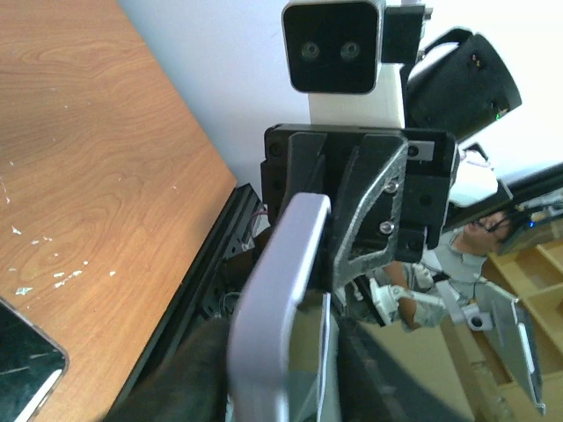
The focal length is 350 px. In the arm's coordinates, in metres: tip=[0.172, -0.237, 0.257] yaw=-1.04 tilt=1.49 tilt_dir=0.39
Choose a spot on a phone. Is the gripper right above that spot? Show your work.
Phone: pixel (33, 362)
Going straight down, the gripper lands: left of the image
Offset right in the image: about 0.032 m
Offset up in the image: about 0.089 m
Image right, in the arm's axes = (cos(yaw), sin(yaw)) = (cos(-1.04), sin(-1.04)) = (0.506, -0.862)
Image up, in the arm's axes = (-sin(yaw), cos(yaw)) = (0.862, 0.506)
Move = offset right * image right + offset up * image up = 0.032 * (0.506, -0.862) + 0.089 * (0.862, 0.506) = (0.093, 0.017) m
Goal = tip + move = (0.172, -0.237) + (0.093, 0.017) = (0.265, -0.220) m
Distance to move = sqrt(0.093^2 + 0.017^2) = 0.095 m
Lined up (within 0.02 m)? 0.095 >= 0.02, so no
